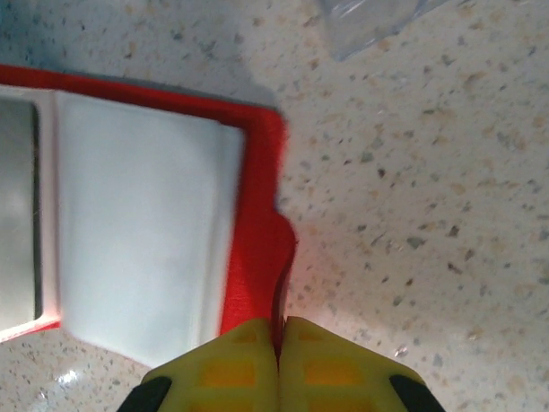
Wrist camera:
Distance (the spot at pixel (x=109, y=405), the counter located at (x=434, y=169)) = 6.6 inches
the counter located at (x=434, y=169) distance from lens = 3.5 inches
estimated 3D distance, the spot at pixel (x=348, y=105) to the card holder located at (x=259, y=214) = 1.6 inches
nearest pick (the spot at pixel (x=341, y=78), the spot at pixel (x=167, y=257)) = the spot at pixel (x=341, y=78)
the card holder located at (x=259, y=214) range from camera = 4.3 inches
which nearer the spot at pixel (x=348, y=105) vs the spot at pixel (x=109, y=405) = the spot at pixel (x=348, y=105)
